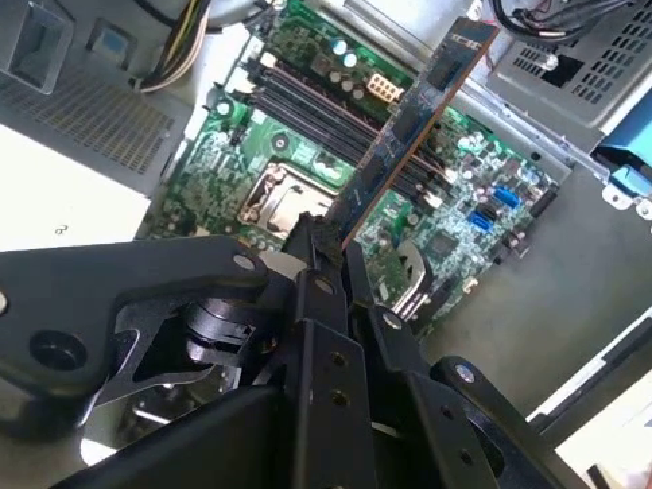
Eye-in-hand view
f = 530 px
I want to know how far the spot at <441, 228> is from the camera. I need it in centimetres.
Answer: About 40.9 cm
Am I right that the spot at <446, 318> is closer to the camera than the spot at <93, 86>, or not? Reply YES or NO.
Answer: NO
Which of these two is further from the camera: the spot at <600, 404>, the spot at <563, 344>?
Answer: The spot at <563, 344>
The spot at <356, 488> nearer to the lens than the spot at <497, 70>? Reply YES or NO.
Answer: YES
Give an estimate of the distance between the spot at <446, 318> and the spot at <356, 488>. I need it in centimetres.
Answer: About 39.8 cm
